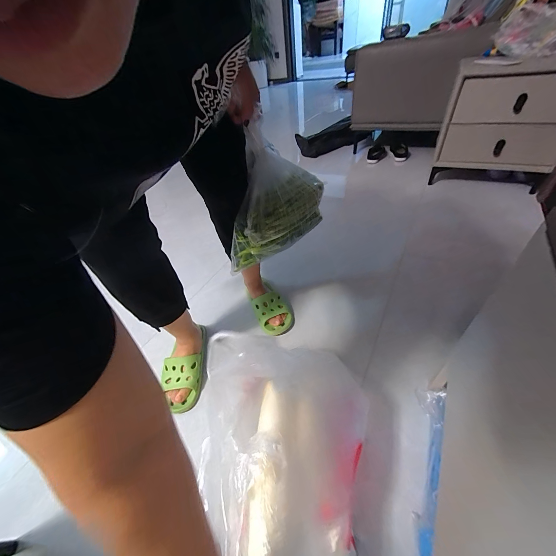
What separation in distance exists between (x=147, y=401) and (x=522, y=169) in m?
1.572

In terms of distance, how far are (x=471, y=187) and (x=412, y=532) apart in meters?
1.454

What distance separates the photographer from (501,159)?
1.092 meters

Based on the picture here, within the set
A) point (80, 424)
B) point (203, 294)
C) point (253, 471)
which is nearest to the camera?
point (80, 424)

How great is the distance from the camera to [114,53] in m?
0.082

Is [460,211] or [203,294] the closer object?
[203,294]

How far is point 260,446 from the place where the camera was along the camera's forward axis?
1.455 feet

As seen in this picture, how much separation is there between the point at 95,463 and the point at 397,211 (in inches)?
64.73

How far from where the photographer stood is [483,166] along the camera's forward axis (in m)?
1.146

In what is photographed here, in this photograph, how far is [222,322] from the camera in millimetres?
884

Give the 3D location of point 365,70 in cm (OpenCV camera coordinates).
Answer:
(52.1, -123.0, 147.2)

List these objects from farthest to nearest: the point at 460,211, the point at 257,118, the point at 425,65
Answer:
the point at 425,65
the point at 460,211
the point at 257,118

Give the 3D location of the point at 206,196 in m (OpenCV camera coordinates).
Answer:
(-0.159, -0.181, 0.551)

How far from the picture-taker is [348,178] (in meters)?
1.707

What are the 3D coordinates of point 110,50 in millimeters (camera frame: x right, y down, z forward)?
(-55, -75, 82)

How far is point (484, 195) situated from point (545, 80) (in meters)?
0.435

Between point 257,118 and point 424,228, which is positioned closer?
point 257,118

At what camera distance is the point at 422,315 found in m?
1.205

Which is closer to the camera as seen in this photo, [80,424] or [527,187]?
[80,424]

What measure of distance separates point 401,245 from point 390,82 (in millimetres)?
996

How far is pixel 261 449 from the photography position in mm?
437

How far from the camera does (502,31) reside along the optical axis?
102.6 centimetres

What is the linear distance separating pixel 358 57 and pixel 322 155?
55.5 cm
